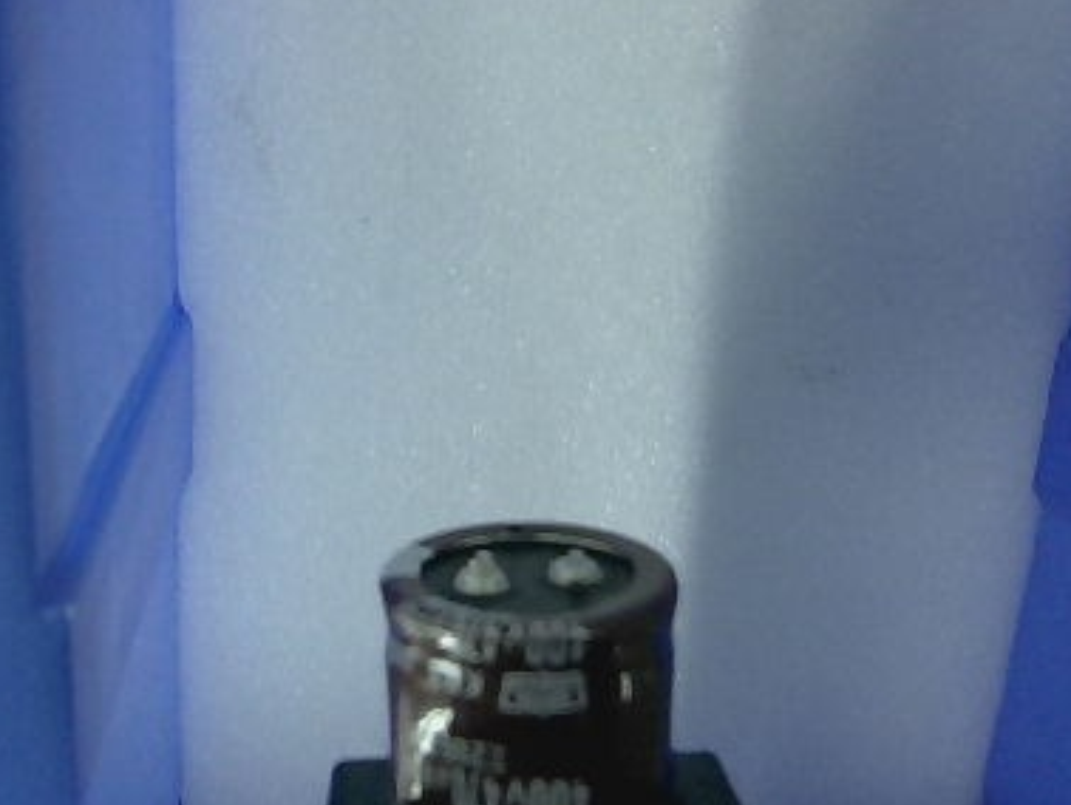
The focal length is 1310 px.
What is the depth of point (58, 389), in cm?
15.5
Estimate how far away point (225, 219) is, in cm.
24.7
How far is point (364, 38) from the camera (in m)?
0.240
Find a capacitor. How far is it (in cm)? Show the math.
Position in the image: (528, 627)
Edge pixels: (395, 778), (664, 778)
Span in the image = 664 - 395 = 269 px
Real span ≈ 2.7 cm
Distance from the camera = focal length * real span / span in the image = 1310 * 2.7 / 269 = 13.1 cm
